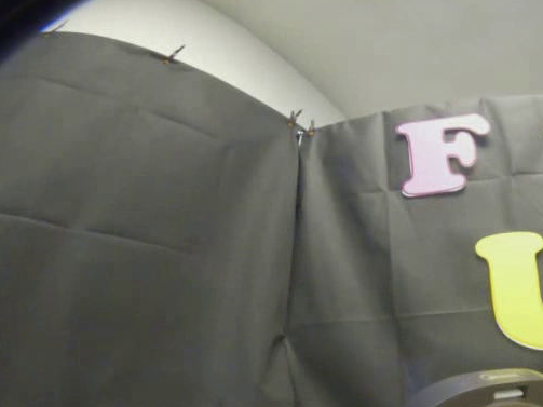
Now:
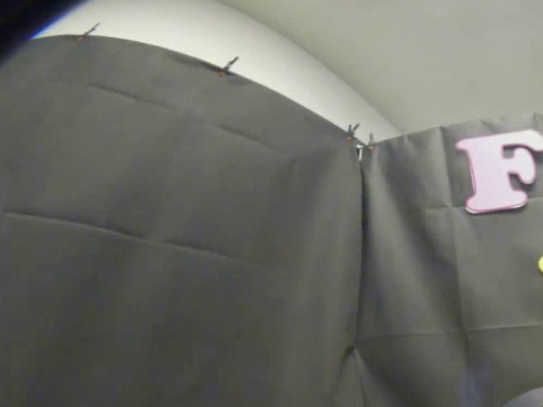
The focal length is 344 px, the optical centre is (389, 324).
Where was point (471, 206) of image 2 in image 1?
[407, 190]
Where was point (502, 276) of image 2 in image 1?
[437, 261]
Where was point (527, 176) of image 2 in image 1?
[467, 160]
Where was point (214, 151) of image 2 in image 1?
[146, 138]
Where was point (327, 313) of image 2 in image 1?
[256, 302]
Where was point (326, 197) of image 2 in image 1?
[259, 182]
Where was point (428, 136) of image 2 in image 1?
[369, 121]
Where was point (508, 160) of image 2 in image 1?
[449, 144]
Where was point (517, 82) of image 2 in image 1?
[472, 72]
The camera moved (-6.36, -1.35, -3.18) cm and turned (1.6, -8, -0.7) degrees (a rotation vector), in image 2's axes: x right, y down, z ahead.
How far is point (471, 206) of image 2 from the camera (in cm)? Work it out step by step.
Same point in image 1: (407, 190)
Lens distortion: too large to triangulate
Estimated depth ≈ 105.5 cm
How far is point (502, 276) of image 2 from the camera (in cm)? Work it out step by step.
Same point in image 1: (437, 261)
Lens distortion: too large to triangulate
Estimated depth ≈ 95.2 cm
